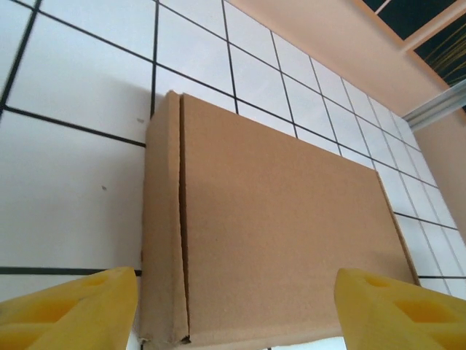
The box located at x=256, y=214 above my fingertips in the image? Yes.
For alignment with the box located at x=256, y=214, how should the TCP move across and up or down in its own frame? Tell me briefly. You'd move 15 mm to the right and 41 mm down.
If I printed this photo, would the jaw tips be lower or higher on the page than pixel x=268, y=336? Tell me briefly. In the photo, the jaw tips appear higher than pixel x=268, y=336.
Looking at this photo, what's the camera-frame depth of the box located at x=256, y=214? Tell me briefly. The box sits about 201 mm away.
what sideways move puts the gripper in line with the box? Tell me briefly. Probably 15 mm to the right.
